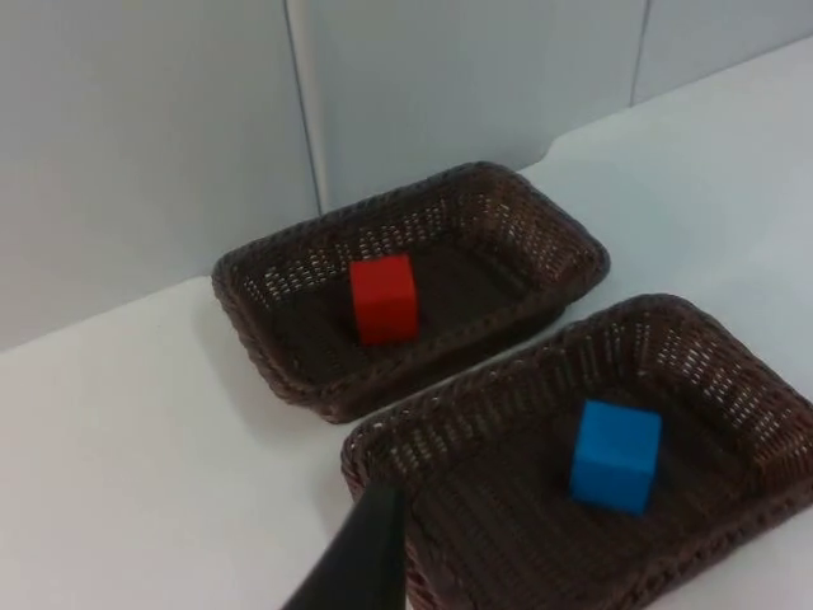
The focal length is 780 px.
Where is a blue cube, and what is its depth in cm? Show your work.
Pixel: (619, 437)
Opposite edges: (605, 506), (625, 408)
Span in pixels = sqrt((625 - 605)^2 + (506 - 408)^2) = 100 px
Physical span ≈ 6.8 cm
Distance = focal length * physical span / span in pixels = 780 * 6.8 / 100 = 53.0 cm
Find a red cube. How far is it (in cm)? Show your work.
Pixel: (385, 295)
Opposite edges: (379, 258), (390, 340)
Span in pixels = sqrt((390 - 379)^2 + (340 - 258)^2) = 83 px
Physical span ≈ 6.7 cm
Distance = focal length * physical span / span in pixels = 780 * 6.7 / 83 = 63.0 cm
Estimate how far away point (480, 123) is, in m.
0.810
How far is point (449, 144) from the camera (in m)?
0.804
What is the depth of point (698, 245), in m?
0.737
